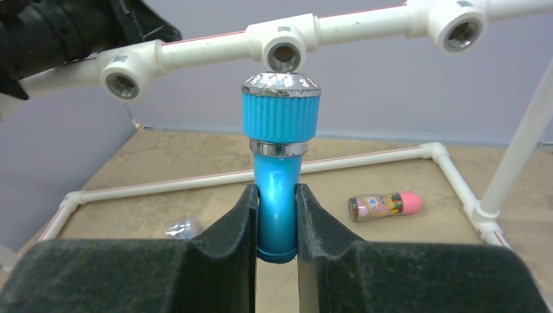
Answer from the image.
the surface at x=334, y=162 distance from viewpoint (m) ... 0.641
the surface at x=15, y=233 camera range (m) ... 0.648
the surface at x=437, y=55 rearward offset from the surface at x=257, y=195 (m) ... 0.429
the surface at x=1, y=111 depth value (m) ... 0.278
depth at the surface at x=353, y=145 (m) ... 0.703
the surface at x=75, y=207 range from camera (m) ... 0.692
